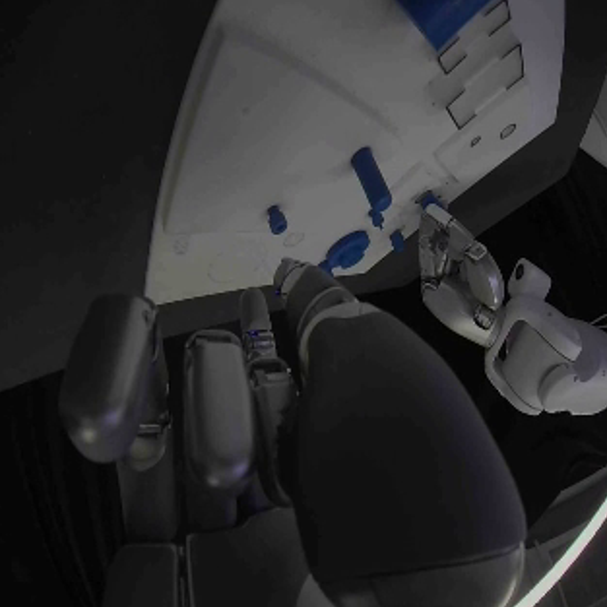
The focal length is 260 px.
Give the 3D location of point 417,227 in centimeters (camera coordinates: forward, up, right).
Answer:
(37.6, 9.7, 17.4)

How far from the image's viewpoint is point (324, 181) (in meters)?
0.18

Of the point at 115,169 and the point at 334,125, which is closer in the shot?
the point at 115,169

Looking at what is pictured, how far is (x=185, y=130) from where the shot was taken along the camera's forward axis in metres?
0.11

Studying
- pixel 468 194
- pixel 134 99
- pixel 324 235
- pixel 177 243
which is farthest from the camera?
pixel 468 194

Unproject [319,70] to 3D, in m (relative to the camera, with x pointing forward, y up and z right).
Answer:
(0.120, 0.098, 0.007)

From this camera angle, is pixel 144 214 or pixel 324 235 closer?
pixel 144 214

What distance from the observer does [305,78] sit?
0.11m

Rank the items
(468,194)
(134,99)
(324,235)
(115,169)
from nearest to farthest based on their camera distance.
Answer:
(134,99) < (115,169) < (324,235) < (468,194)

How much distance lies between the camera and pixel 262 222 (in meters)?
0.19

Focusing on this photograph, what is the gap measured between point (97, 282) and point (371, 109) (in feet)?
0.72

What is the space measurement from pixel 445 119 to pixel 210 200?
0.633ft

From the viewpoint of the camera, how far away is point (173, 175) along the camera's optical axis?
0.12 meters

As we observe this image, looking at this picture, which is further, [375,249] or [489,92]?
[375,249]

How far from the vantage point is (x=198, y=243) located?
191 mm

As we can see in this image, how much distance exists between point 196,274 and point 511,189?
0.56m

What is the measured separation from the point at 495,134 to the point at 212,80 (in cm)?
28.0

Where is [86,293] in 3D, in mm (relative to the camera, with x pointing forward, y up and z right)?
(167, 12, -171)

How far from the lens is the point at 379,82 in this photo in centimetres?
13.9

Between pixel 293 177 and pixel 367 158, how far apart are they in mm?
51

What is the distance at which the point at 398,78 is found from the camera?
140 mm

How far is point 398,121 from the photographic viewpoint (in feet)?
0.57

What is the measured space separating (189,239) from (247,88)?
0.348 ft
